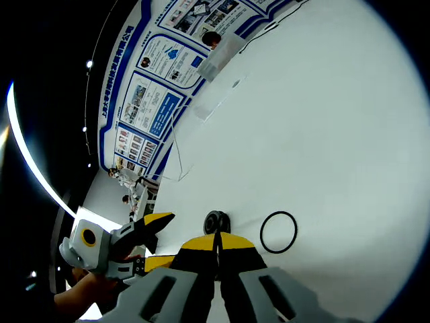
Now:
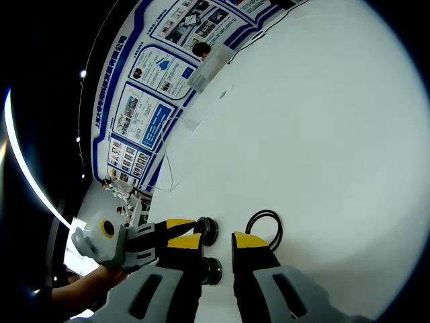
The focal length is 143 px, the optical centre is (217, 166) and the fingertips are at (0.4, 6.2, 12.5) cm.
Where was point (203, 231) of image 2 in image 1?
[215, 226]
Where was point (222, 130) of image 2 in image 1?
[235, 120]
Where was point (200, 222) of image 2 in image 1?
[211, 216]
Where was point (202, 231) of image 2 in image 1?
[214, 227]
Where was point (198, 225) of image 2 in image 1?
[210, 219]
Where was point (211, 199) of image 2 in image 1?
[223, 191]
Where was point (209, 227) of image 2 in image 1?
[221, 221]
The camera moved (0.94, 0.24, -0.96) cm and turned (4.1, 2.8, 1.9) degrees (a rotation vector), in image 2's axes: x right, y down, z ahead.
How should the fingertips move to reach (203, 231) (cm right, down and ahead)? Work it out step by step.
Same point in image 1: (215, 226)
Lens distortion: small
Without the rotation = (215, 226) rotated by (-4.1, -2.8, -1.9) degrees = (210, 239)
Disparity in y = 239 - 231 = 8 px, too small to triangulate
Estimated depth ≈ 18.8 cm
Right of the camera ≈ -2.1 cm
Down from the camera ≈ 9.2 cm
From the fingertips = (right, down, depth) - fingertips = (-2.1, 9.2, 18.8) - (0.4, 6.2, 12.5) = (-2.5, 3.0, 6.3) cm
Between the fingers? no
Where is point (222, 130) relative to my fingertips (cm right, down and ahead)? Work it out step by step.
Same point in image 1: (235, 120)
Lens distortion: small
Without the rotation = (235, 120) rotated by (-4.1, -2.8, -1.9) degrees = (226, 131)
Disparity in x = 226 - 222 = 4 px, too small to triangulate
Estimated depth ≈ 33.1 cm
Right of the camera ≈ 1.1 cm
Down from the camera ≈ -8.7 cm
From the fingertips = (right, down, depth) - fingertips = (1.1, -8.7, 33.1) - (0.4, 6.2, 12.5) = (0.7, -14.9, 20.6) cm
Between the fingers? no
